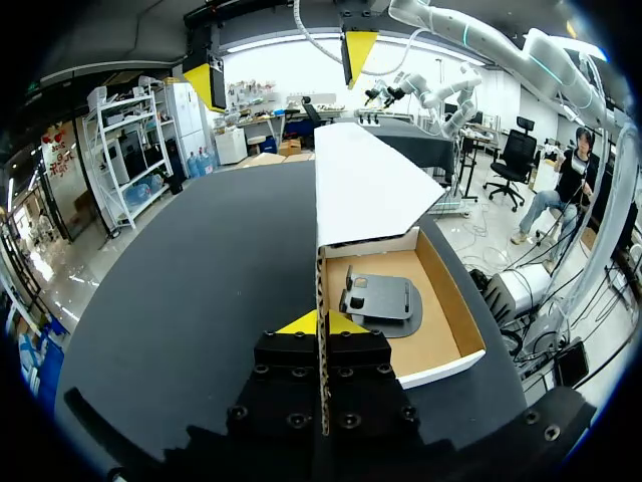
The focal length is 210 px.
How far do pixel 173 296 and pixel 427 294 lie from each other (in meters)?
0.343

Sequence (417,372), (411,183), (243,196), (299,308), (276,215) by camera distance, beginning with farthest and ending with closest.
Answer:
(243,196), (276,215), (299,308), (417,372), (411,183)

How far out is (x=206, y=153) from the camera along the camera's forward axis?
3251mm

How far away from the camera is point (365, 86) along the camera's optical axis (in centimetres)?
378.1

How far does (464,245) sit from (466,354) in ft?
5.346

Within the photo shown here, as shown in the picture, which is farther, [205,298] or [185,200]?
[185,200]

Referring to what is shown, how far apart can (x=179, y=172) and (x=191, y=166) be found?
0.277m

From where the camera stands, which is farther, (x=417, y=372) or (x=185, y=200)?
(x=185, y=200)

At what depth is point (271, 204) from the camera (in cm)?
44.5

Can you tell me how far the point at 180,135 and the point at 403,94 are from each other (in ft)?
12.243

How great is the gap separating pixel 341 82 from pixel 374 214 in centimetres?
499.3

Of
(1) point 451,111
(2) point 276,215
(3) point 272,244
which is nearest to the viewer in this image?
(3) point 272,244

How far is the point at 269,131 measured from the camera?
3961 millimetres

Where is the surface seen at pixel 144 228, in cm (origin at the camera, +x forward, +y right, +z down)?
(42.1, -47.8, -2.0)

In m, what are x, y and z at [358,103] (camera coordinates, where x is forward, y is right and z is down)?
(4.013, 0.792, -2.932)

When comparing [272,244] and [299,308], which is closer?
[299,308]

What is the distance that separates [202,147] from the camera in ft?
11.781

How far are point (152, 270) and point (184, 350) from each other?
0.198 metres

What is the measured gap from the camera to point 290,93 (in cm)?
390.8

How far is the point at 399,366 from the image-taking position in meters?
0.158

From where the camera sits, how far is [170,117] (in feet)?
8.819

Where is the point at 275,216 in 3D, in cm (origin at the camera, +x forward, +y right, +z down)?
(40.1, -9.2, -3.8)

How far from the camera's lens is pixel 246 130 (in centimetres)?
391.0
